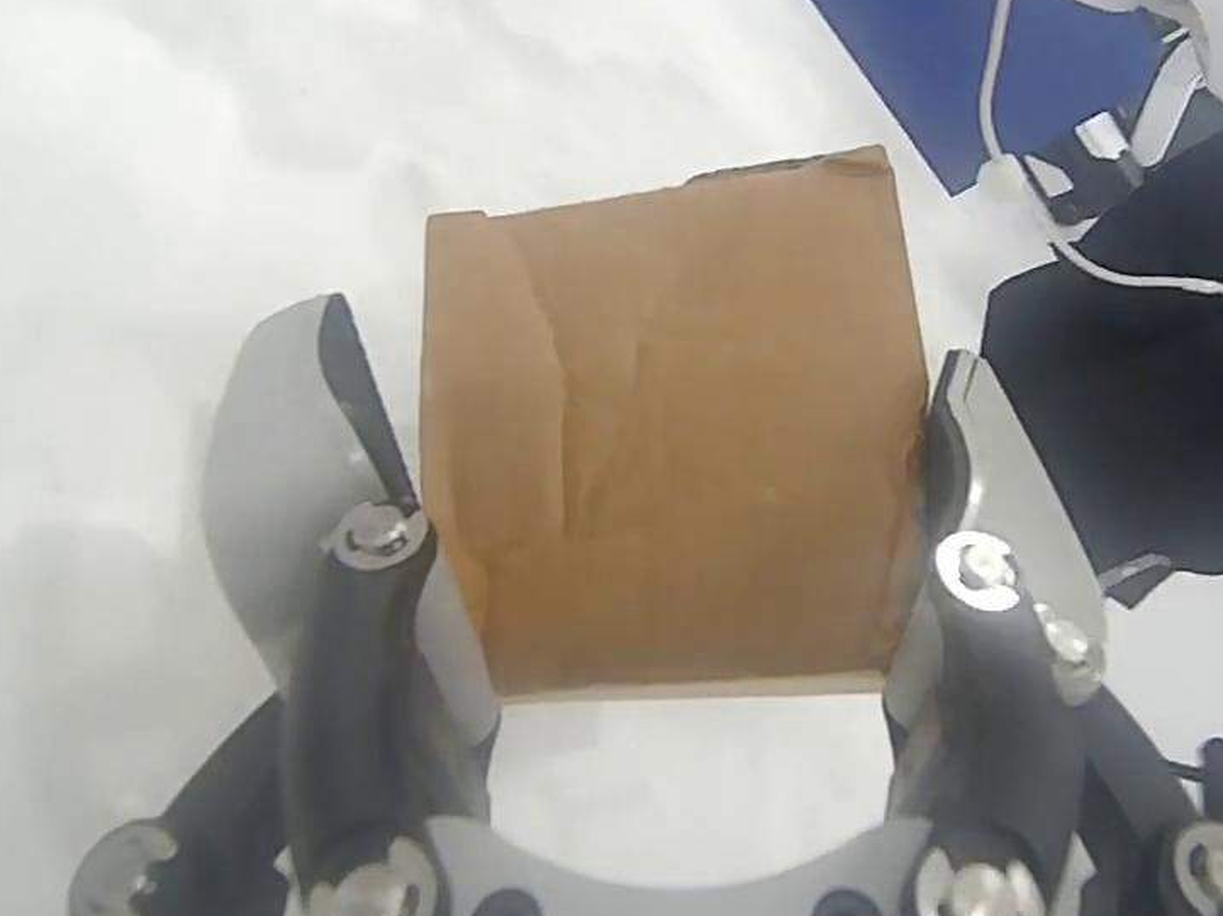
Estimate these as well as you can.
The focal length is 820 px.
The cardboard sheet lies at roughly 12 centimetres from the camera.
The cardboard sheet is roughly 8 centimetres across.
